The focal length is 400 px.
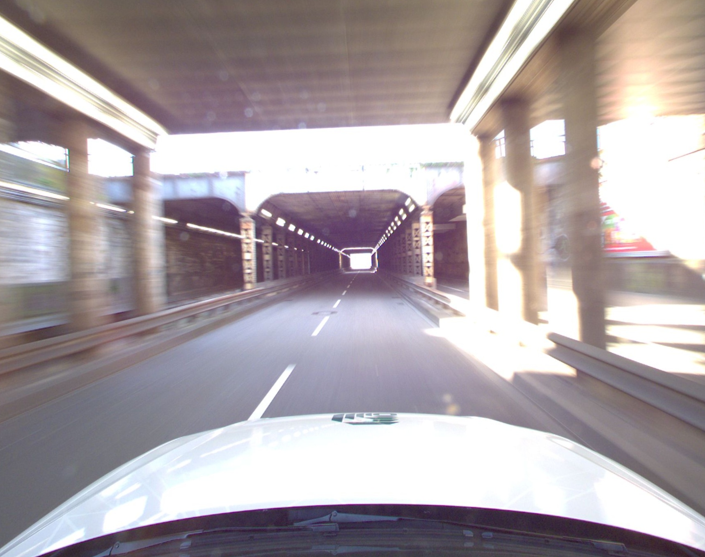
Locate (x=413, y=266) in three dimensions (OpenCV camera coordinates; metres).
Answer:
(3.67, -0.74, 24.11)

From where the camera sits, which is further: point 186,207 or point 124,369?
point 186,207

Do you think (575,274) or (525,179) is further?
(525,179)

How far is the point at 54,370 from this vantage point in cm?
615

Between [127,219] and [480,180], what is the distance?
25.9ft

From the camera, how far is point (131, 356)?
7037mm

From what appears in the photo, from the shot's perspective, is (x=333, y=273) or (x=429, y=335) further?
(x=333, y=273)

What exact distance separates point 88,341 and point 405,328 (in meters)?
6.28

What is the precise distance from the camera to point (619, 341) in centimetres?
476

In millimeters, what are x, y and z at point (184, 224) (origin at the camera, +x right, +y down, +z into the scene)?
(-9983, -3197, 23721)

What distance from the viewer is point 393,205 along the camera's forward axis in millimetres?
21788

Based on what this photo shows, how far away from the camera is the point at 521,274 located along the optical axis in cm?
667

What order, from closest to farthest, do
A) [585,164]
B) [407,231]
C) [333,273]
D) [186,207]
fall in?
[585,164], [186,207], [407,231], [333,273]

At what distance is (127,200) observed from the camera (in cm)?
889

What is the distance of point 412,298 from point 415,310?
2134mm

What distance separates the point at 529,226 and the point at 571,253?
1988 millimetres

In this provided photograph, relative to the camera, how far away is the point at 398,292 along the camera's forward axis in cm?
2216

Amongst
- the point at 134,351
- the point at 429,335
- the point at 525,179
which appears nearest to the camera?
the point at 525,179

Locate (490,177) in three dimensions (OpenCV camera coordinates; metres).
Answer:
(3.01, -2.19, 8.57)

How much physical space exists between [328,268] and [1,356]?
160ft

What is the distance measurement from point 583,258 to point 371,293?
55.0 ft

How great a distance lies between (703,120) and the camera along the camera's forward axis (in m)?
2.76

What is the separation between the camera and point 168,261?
22.7 meters
